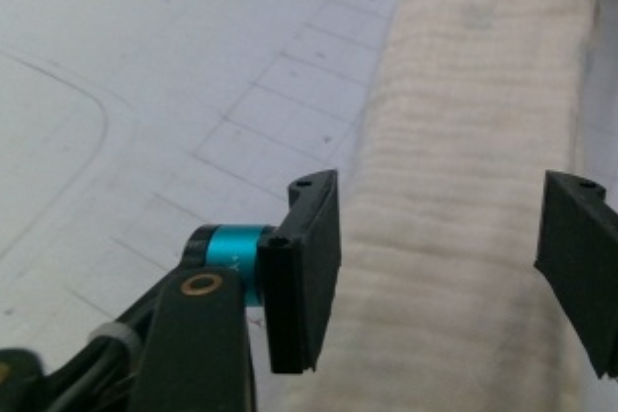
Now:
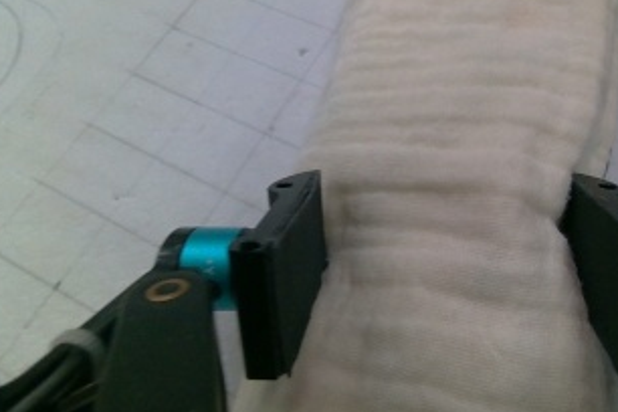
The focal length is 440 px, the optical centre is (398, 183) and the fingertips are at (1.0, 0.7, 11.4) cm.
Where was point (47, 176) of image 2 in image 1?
[123, 236]
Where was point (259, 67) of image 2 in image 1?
[292, 152]
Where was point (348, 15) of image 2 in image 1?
[371, 112]
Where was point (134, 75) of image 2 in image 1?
[193, 156]
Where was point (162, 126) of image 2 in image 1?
[214, 197]
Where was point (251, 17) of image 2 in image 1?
[287, 111]
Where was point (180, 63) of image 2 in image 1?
[230, 147]
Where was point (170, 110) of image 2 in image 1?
[221, 184]
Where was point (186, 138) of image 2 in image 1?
[233, 208]
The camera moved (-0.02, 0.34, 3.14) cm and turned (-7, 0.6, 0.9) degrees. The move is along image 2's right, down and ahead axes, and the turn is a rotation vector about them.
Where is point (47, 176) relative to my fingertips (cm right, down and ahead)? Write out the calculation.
In image 1: (123, 236)
Lens distortion: small
With the camera's turn undone = (123, 236) rotated by (7, -0.6, -0.9) degrees = (119, 186)
Disparity in x = 119 - 47 = 72 px
Pixels from centre = 119 - 398 = -279 px
Depth = (focal length * move right - pixels from centre * move ahead) / disparity = (440 * (-0.02) - (-279) * 3.14) / 72 = (-8.8 - (-876.06)) / 72 = 867.26 / 72 = 12.0 cm
Right of the camera = (x - centre x) * depth / focal length = (47 - 398) * 12.0 / 440 = -9.6 cm
Down from the camera = (y - centre y) * depth / focal length = (176 - 183) * 12.0 / 440 = -0.2 cm
Offset = (right, down, depth) - fingertips = (-9.6, -0.2, 12.0) - (1.0, 0.7, 11.4) = (-10.6, -0.9, 0.6) cm
If I closed now, would that point be between the fingertips? no
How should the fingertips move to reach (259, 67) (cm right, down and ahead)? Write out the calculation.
In image 1: (292, 152)
Lens distortion: small
With the camera's turn undone = (292, 152) rotated by (7, -0.6, -0.9) degrees = (284, 99)
Disparity in y = 99 - 67 = 32 px
Pixels from centre = 99 - 183 = -84 px
Depth = (focal length * move down - pixels from centre * move ahead) / disparity = (440 * 0.34 - (-84) * 3.14) / 32 = (149.6 - (-263.76)) / 32 = 413.36 / 32 = 12.9 cm
Right of the camera = (x - centre x) * depth / focal length = (259 - 398) * 12.9 / 440 = -4.1 cm
Down from the camera = (y - centre y) * depth / focal length = (67 - 183) * 12.9 / 440 = -3.4 cm
Offset = (right, down, depth) - fingertips = (-4.1, -3.4, 12.9) - (1.0, 0.7, 11.4) = (-5.1, -4.1, 1.5) cm
If I closed now, would that point be between the fingertips? no
